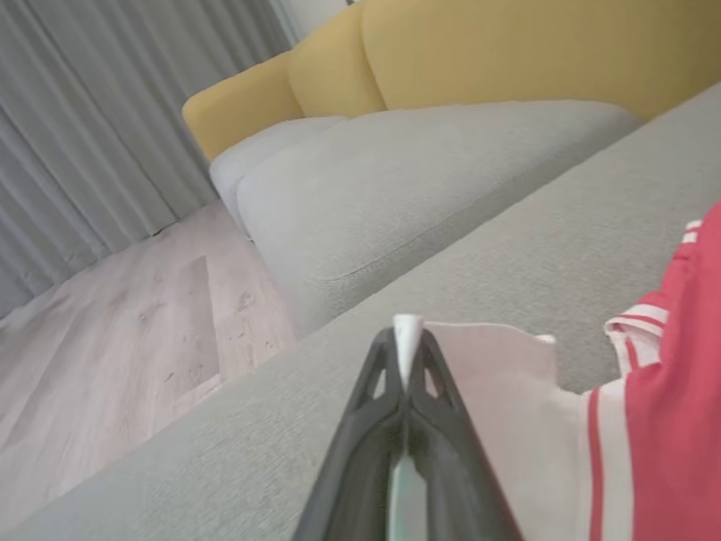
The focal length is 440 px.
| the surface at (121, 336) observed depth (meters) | 1.72 |
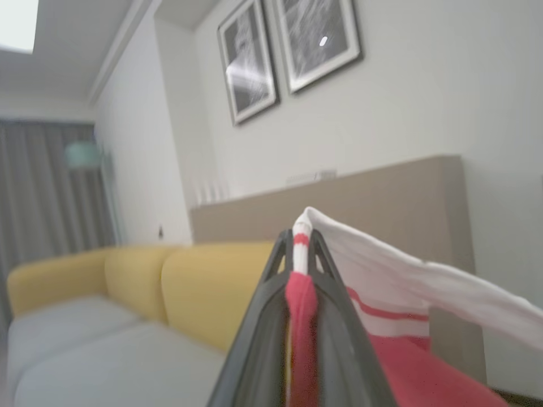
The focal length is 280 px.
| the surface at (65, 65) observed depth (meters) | 2.59 |
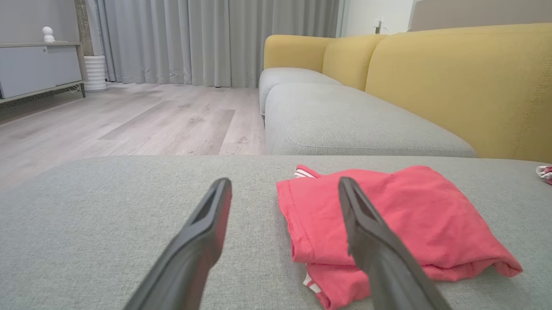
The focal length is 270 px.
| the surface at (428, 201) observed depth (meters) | 0.26 |
